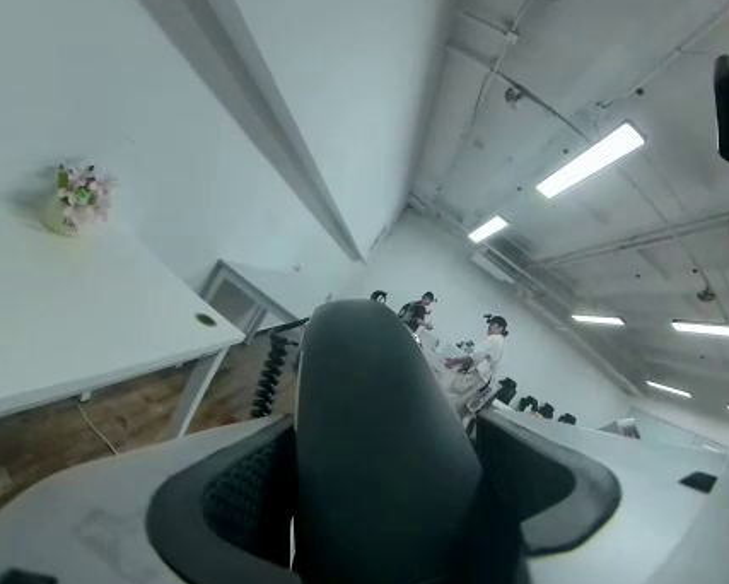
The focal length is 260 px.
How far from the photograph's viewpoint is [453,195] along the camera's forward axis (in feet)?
13.191

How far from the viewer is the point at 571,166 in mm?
1571

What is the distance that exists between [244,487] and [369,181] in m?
2.413

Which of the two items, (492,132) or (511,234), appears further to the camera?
(511,234)

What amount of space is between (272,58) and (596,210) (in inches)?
133.61

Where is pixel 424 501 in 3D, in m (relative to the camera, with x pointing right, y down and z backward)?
(0.019, 0.071, -0.072)

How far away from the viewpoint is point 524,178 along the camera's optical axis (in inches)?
104.31

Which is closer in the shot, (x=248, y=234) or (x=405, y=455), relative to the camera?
(x=405, y=455)

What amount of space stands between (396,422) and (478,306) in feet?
16.942

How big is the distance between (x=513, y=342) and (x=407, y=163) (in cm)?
395.9

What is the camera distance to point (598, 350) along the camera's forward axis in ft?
13.722

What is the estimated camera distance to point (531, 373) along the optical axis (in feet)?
14.908

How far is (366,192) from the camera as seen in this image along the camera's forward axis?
91.74 inches

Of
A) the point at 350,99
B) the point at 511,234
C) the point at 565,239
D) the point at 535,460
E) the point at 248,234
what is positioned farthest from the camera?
the point at 511,234

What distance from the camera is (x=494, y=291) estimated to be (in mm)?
4754

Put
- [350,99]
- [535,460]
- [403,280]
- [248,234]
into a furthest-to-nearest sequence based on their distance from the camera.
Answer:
[403,280]
[248,234]
[350,99]
[535,460]

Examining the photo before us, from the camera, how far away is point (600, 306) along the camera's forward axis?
3.883 metres

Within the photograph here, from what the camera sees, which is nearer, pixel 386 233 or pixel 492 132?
pixel 492 132

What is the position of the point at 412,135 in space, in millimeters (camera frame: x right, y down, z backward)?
(482, -1643, -2425)

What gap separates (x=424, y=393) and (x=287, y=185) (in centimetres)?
160.5

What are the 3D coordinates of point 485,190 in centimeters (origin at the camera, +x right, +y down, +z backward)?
(175.1, -149.0, -336.9)

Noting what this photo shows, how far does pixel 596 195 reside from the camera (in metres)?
2.079

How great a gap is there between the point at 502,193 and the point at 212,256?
11.640 ft
